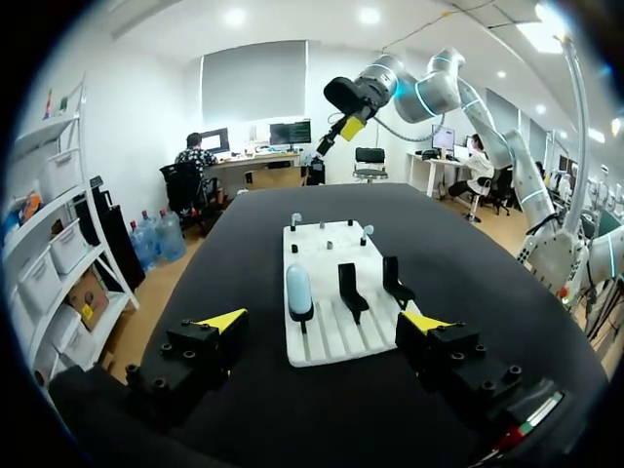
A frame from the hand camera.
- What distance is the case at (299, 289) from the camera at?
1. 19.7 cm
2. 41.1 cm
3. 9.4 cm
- 1.
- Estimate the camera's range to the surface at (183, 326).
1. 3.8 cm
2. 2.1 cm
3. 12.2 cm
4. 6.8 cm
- 4.
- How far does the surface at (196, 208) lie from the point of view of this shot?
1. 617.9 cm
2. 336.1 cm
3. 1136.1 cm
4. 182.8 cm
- 4.
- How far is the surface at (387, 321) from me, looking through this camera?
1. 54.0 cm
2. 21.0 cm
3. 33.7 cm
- 2.
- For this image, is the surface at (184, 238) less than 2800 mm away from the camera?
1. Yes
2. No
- 1.
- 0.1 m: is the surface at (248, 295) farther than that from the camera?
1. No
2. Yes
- 2.
